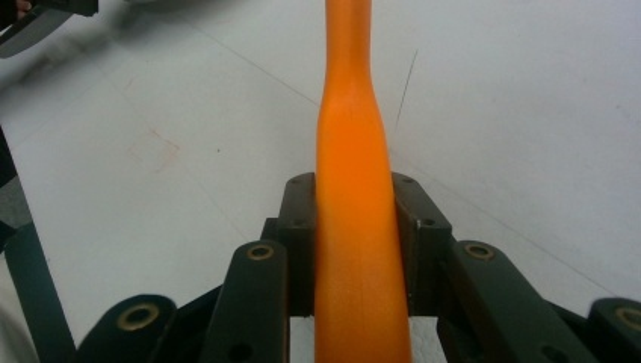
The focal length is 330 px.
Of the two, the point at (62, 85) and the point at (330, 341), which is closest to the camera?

Pretty sure it's the point at (330, 341).

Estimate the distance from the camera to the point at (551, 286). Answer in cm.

Looks like 13.6 centimeters.

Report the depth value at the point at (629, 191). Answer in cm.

Estimated at 14.4 centimeters.

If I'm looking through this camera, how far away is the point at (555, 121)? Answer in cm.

Approximately 16.9 centimeters.

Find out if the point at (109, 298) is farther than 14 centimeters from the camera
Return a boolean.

true

